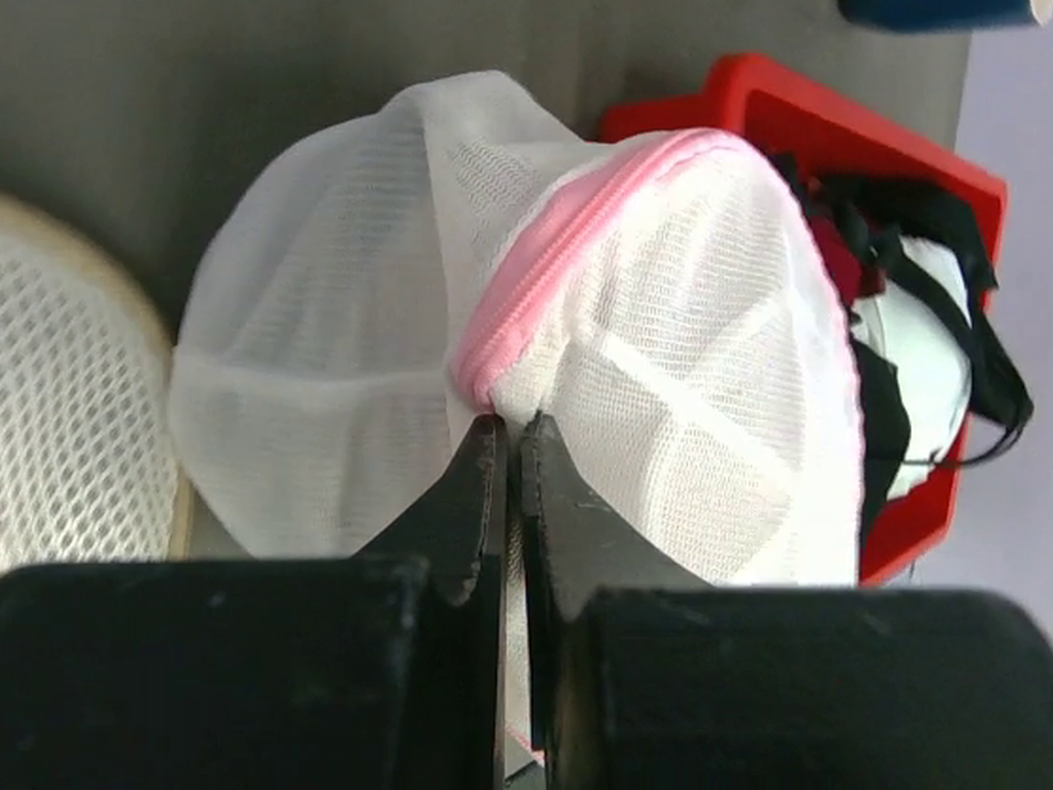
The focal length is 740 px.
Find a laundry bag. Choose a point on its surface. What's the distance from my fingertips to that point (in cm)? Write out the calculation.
Where the fingertips would meet: at (517, 432), depth ~ 14.9 cm
Laundry bag: at (447, 259), depth ~ 13.7 cm
Ahead = object depth - fingertip depth = 13.7 - 14.9 = -1.2 cm
Right of the fingertips ~ -1.3 cm
Down from the fingertips ~ -3.4 cm
Total distance = sqrt(ahead**2 + right**2 + down**2) = sqrt((-1.2)**2 + (-1.3)**2 + (-3.4)**2) = 3.8 cm
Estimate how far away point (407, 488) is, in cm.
15.0
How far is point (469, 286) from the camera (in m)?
0.131
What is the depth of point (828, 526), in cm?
16.9
